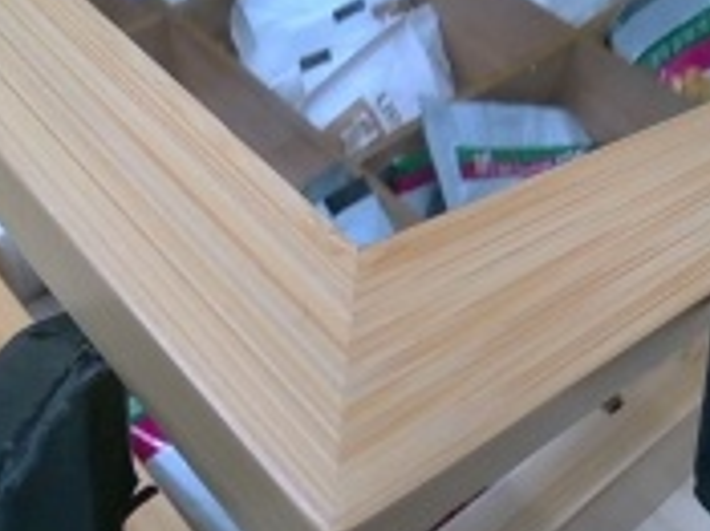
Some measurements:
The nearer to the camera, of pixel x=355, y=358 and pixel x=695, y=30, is pixel x=355, y=358.
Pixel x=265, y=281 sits 88 millimeters from the camera.
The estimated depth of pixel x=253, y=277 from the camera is 88 millimeters.
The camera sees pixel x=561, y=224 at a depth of 104 millimeters.
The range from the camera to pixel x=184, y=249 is 89 millimeters.
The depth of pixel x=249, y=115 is 205 millimeters.
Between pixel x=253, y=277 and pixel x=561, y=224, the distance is 39 millimeters.
